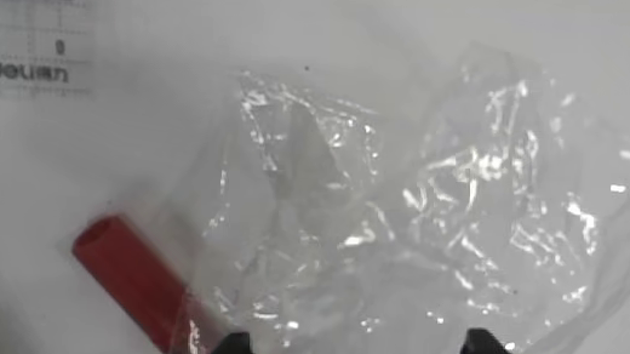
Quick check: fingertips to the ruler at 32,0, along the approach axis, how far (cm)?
0.8
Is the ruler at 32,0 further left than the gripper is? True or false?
true
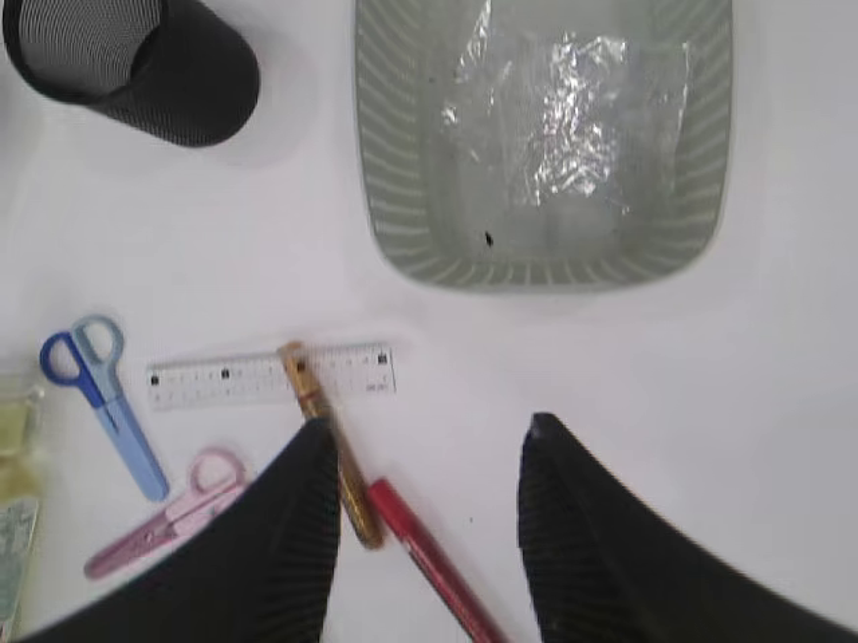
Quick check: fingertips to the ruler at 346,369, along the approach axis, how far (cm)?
21.7
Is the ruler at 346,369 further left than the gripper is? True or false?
true
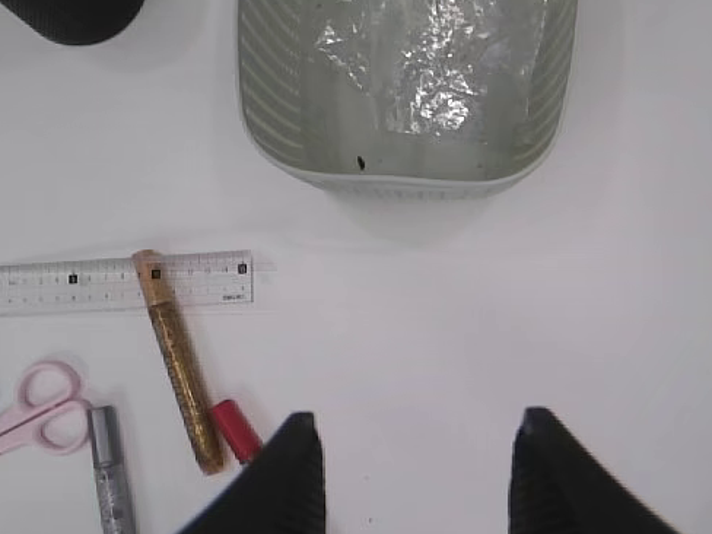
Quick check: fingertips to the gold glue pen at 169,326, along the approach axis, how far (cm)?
25.5
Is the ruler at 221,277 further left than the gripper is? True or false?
true
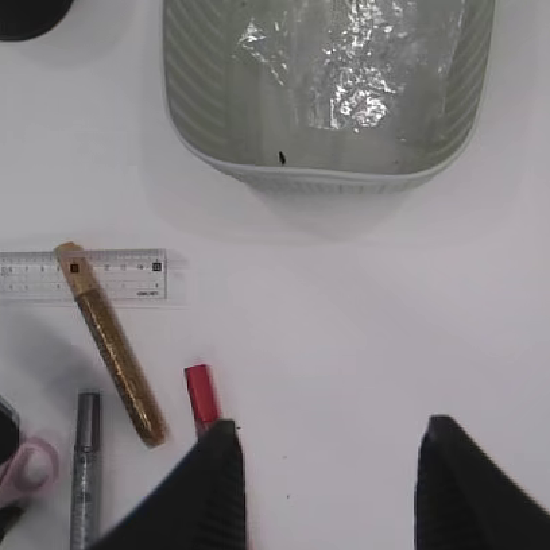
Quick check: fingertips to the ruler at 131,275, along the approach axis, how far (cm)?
27.1
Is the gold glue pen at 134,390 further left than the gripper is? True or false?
true
